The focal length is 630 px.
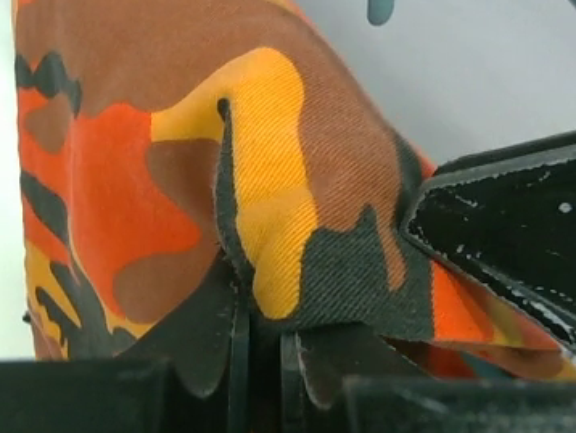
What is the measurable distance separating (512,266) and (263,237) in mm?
45

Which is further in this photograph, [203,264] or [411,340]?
[203,264]

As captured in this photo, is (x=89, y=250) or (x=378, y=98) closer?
(x=89, y=250)

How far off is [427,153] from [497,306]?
548mm

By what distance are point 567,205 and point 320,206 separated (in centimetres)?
4.1

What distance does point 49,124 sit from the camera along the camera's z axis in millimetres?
192

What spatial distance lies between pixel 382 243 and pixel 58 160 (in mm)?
117

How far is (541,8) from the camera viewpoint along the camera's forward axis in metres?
0.485

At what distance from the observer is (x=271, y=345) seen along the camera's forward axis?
0.089m

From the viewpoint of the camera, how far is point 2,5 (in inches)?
24.44

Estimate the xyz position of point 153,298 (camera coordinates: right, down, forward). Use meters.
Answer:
(-0.032, 0.019, 0.149)

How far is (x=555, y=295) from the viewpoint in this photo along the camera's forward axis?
0.367 feet

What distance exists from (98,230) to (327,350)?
0.091 metres

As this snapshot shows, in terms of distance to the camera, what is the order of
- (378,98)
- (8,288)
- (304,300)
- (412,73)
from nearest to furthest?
(304,300) < (8,288) < (412,73) < (378,98)

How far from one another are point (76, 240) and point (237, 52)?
0.235ft

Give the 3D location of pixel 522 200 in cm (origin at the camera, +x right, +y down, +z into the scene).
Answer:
(4.1, -0.3, 11.1)

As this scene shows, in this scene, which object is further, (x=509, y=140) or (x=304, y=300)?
(x=509, y=140)

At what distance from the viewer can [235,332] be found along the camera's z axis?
89mm

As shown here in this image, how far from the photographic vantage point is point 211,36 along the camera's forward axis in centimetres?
13.8

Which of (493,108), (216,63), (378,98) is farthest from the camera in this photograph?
(378,98)

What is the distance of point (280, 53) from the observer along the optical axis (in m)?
0.129

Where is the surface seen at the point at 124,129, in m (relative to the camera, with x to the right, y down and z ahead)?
(-0.038, -0.020, 0.143)

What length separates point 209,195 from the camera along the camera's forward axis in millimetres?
130
